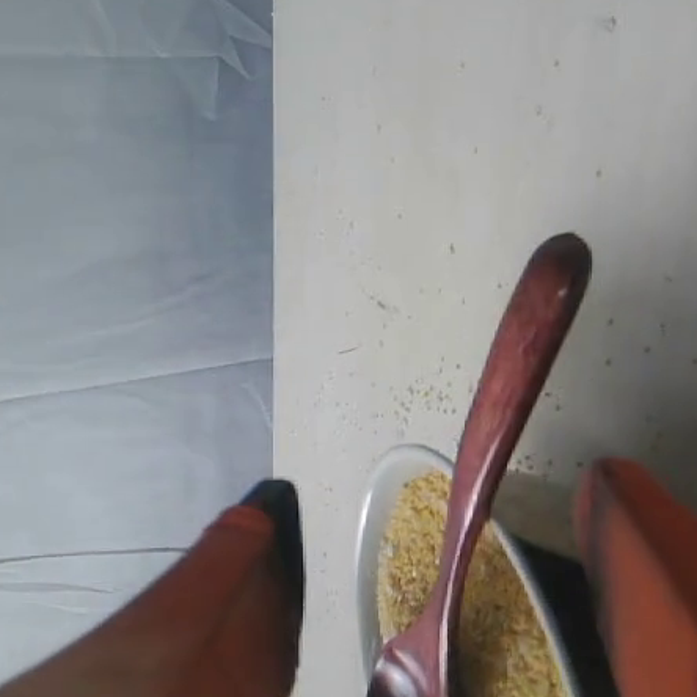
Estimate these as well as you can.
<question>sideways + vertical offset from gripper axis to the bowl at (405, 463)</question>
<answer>left: 1.0 centimeters, down: 3.9 centimeters</answer>
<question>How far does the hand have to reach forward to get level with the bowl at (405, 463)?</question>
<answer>8.7 centimeters</answer>
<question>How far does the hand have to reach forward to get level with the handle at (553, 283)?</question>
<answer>2.7 centimeters</answer>
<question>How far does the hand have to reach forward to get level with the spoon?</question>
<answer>6.2 centimeters</answer>
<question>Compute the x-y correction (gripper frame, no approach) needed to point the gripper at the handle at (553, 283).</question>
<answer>right: 1.9 centimeters, up: 3.3 centimeters</answer>
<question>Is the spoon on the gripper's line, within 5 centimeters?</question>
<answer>no</answer>
